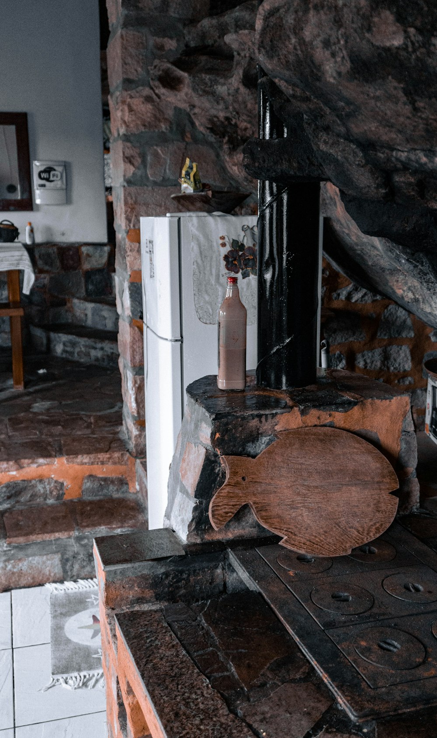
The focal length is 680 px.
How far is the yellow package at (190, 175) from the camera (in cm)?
293.4
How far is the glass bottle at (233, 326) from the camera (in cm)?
198.2
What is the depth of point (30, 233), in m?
6.082
